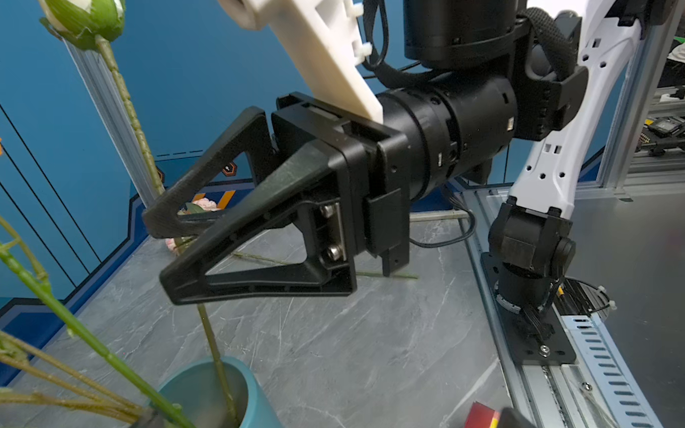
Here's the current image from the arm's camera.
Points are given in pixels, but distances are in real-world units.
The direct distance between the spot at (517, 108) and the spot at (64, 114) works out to 0.794 m.
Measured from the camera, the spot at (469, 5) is 0.166 m away.
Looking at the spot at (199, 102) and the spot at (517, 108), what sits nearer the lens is the spot at (517, 108).
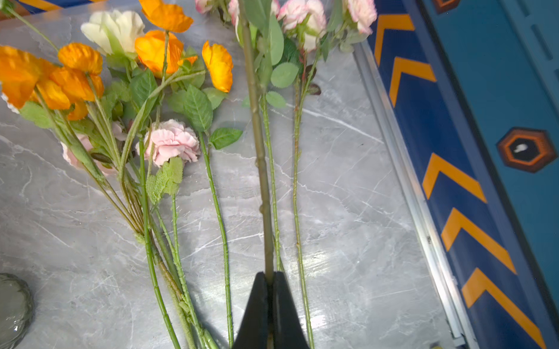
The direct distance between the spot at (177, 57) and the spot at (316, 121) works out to 0.224 m.
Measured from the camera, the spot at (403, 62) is 0.336 m away.
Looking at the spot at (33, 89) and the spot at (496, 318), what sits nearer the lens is the spot at (33, 89).
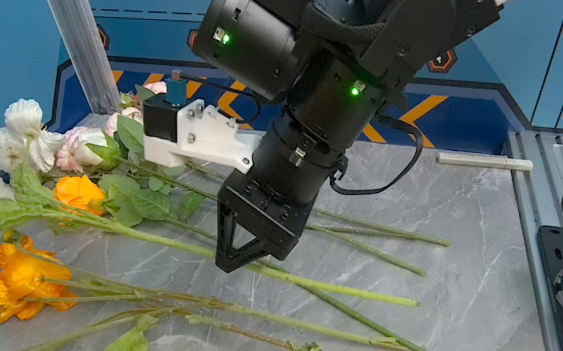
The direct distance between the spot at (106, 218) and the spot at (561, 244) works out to 0.559 m.
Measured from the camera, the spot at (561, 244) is 0.462 m away.
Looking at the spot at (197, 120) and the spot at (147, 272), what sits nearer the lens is the spot at (197, 120).
